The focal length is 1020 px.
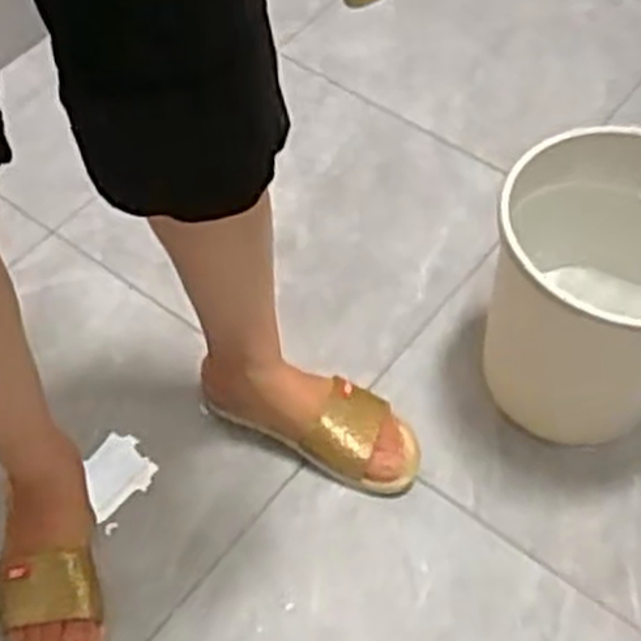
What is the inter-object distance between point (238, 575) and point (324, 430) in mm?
157

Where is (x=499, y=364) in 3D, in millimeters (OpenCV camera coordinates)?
(179, 45, 1033)

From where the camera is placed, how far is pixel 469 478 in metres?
1.016

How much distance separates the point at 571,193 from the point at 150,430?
49.6 cm

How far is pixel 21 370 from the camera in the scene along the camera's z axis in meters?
0.769

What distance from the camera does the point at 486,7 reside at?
1.473 meters

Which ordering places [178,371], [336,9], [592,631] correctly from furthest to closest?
[336,9] > [178,371] > [592,631]

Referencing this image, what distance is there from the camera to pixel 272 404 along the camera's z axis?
3.238 feet

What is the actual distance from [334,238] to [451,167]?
18.7 cm

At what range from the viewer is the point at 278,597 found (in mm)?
929

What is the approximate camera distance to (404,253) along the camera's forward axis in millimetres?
1181

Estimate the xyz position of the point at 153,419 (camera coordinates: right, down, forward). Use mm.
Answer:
(-174, 103, 1055)

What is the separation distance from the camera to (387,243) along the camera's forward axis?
46.84 inches

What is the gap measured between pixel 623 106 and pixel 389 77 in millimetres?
302

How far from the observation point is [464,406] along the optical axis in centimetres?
106.9

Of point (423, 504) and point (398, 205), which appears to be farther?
point (398, 205)

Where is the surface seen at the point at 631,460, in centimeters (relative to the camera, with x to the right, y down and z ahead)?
(31.4, 14.2, 104.6)

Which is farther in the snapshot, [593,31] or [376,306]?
[593,31]

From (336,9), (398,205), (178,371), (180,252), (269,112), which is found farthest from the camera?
(336,9)

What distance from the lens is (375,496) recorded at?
98.7 centimetres

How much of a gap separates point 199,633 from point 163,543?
100mm

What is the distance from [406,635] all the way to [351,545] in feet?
0.319

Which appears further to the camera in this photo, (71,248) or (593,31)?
(593,31)
